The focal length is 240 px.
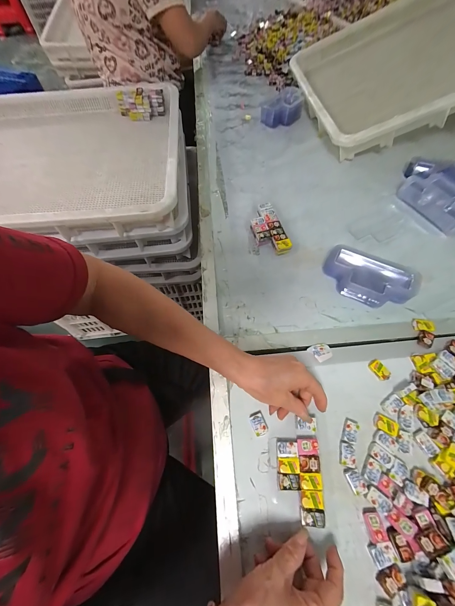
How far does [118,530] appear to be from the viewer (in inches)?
11.01

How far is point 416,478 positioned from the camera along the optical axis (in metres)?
0.296

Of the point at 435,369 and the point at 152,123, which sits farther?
the point at 152,123

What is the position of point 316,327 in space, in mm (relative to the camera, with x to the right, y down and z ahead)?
(143, 39, 396)

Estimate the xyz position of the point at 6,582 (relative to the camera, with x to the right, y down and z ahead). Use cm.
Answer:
(-13.7, 17.3, 15.2)

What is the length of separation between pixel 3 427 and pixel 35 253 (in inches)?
5.64

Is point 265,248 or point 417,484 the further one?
point 265,248

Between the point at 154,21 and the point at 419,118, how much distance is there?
751mm

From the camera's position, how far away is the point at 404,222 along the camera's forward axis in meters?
0.502

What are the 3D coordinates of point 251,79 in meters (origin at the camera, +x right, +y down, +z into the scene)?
(0.081, -0.759, 0.830)

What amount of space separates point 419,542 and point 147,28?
1207mm

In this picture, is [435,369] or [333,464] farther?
[435,369]

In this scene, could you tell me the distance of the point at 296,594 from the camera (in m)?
0.219

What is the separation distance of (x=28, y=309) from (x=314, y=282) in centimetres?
39.7

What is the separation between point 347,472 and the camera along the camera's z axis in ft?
0.983

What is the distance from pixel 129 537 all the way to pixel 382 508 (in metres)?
0.302

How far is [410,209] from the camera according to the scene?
0.513 meters

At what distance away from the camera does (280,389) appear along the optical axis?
295 millimetres

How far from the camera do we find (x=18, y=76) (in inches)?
71.86

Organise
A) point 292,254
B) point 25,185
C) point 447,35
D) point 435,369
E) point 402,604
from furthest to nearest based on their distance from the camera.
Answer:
point 447,35 > point 25,185 > point 292,254 > point 435,369 > point 402,604

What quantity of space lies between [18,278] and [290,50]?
3.749 ft

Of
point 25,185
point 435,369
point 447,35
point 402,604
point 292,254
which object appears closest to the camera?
point 402,604

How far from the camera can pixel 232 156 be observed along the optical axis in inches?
24.34
